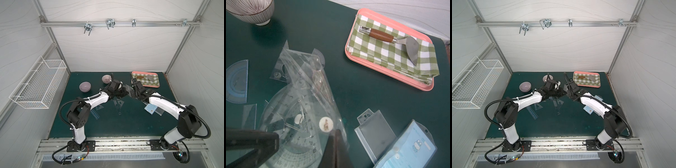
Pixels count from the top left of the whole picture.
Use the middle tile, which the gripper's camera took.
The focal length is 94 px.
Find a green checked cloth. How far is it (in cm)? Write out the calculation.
Pixel: (385, 55)
Edge pixels: (352, 33), (438, 66)
Size in the image = sqrt((438 - 352)^2 + (66 - 33)^2) = 92 px
Real size: about 30.3 cm
Depth = focal length * real size / size in the image = 94 * 30.3 / 92 = 31.0 cm
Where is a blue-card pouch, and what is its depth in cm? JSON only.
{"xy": [407, 148], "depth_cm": 24.2}
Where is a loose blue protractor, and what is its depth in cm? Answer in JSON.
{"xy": [235, 83], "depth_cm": 22.8}
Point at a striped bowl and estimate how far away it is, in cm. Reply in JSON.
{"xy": [250, 10], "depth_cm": 26.7}
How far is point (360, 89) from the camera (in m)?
0.279
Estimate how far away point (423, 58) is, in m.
0.330
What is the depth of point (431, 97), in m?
0.312
